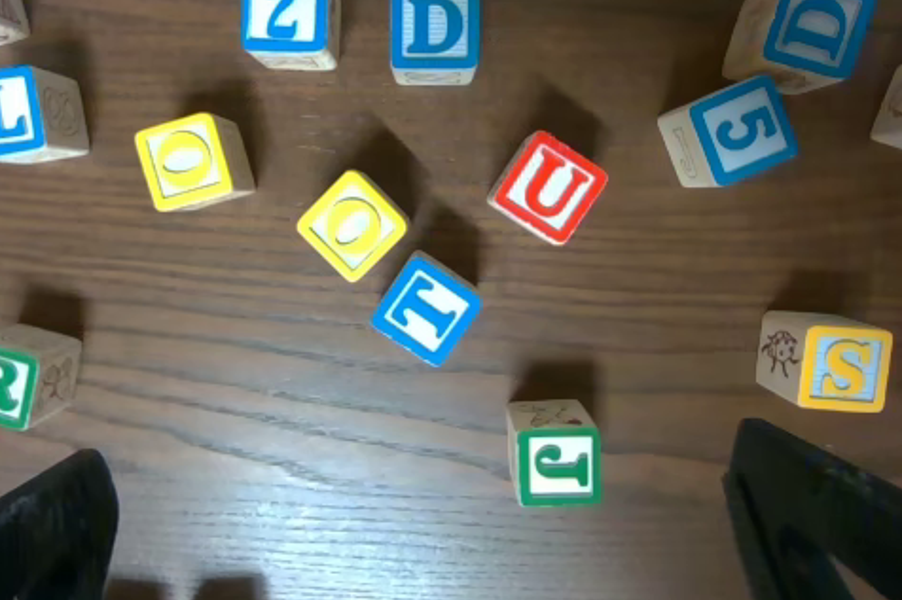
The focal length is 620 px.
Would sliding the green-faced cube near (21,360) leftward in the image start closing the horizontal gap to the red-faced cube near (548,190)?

no

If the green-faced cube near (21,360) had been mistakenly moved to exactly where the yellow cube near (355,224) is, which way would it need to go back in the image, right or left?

left

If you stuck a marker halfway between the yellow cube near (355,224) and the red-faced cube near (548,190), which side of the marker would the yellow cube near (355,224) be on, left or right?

left

